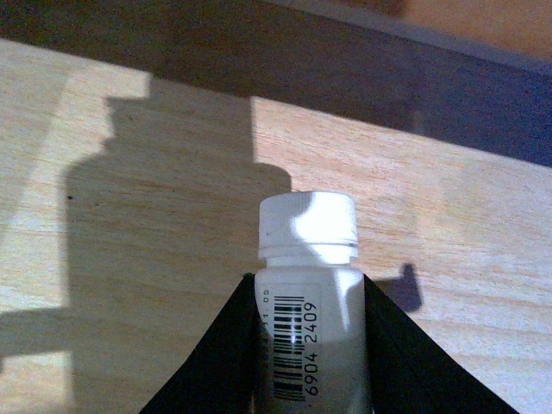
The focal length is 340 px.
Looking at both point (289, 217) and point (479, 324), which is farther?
point (479, 324)

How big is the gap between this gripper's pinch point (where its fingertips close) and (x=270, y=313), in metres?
0.021

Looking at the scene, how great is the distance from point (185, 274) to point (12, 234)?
6.1cm

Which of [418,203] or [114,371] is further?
[418,203]

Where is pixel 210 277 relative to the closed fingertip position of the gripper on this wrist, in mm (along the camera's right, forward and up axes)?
(-32, 25, -2)

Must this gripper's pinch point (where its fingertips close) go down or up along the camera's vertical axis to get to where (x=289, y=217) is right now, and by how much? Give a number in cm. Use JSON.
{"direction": "up", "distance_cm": 2.1}

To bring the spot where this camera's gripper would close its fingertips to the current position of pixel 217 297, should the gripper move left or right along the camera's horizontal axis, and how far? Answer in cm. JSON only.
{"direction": "left", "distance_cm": 2.9}

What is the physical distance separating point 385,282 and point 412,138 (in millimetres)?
67

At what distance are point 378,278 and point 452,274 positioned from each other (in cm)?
3.2

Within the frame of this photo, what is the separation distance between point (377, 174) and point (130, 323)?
111 millimetres

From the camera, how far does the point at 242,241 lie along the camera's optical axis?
0.426 feet

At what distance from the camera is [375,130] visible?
152mm

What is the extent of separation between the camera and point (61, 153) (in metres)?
0.129

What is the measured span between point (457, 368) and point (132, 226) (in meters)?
0.109

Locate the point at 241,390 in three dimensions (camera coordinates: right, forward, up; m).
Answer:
(-0.007, 0.072, -0.038)

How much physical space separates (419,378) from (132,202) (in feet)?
0.357

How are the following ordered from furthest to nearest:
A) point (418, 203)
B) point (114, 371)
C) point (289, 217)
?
point (418, 203)
point (114, 371)
point (289, 217)

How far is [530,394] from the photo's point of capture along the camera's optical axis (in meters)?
0.129

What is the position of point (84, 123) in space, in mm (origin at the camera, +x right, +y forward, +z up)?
(-75, 133, 34)

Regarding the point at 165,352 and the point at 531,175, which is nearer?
the point at 165,352

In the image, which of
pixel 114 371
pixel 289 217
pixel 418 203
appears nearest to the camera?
pixel 289 217

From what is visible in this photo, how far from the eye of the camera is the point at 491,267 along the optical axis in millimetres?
141

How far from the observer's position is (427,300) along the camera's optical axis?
13.3 centimetres

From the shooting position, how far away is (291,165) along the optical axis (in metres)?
0.141

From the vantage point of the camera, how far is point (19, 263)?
0.384 feet

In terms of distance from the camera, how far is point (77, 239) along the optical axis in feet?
0.400

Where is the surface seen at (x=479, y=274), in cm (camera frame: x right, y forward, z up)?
(8.4, 14.0, -2.6)
